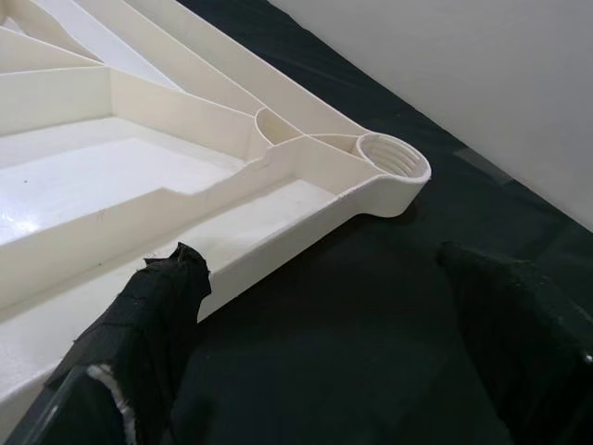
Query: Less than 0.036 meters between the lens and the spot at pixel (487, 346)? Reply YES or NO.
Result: NO
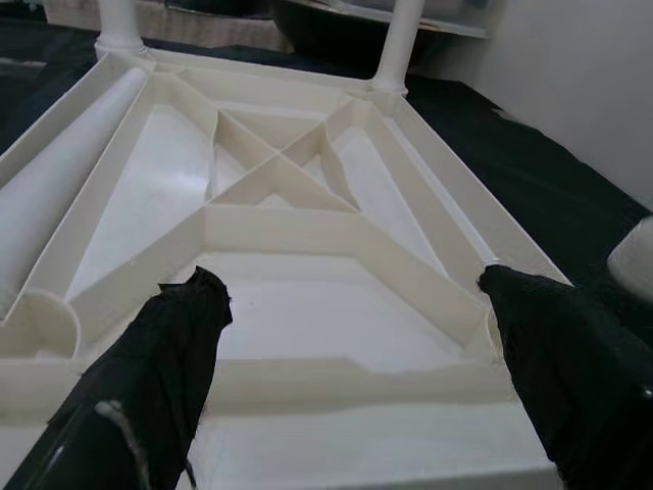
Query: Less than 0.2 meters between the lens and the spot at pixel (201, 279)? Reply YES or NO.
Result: YES
